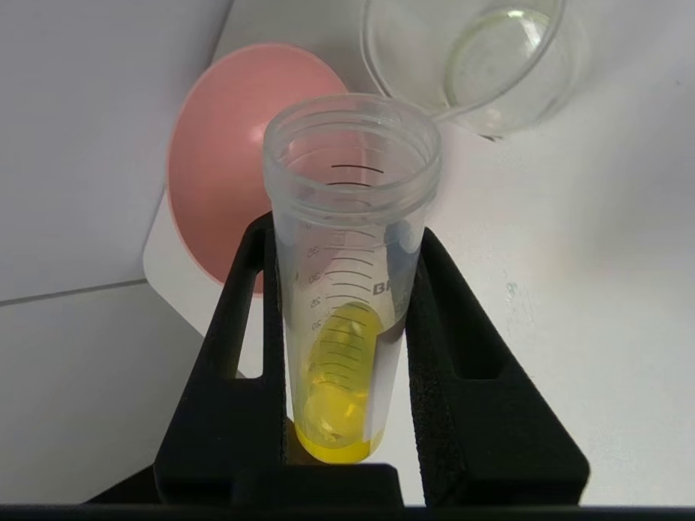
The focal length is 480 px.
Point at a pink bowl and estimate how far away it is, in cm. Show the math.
Location: (269, 76)
Endpoints: (178, 230), (296, 47)
Apparent size = sqrt((296 - 178)^2 + (230 - 47)^2) = 218 px
Actual size: about 14.2 cm
Distance from the camera = focal length * actual size / apparent size = 480 * 14.2 / 218 = 31.3 cm
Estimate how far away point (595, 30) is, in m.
0.258
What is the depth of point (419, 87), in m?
0.309
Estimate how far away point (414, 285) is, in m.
0.105
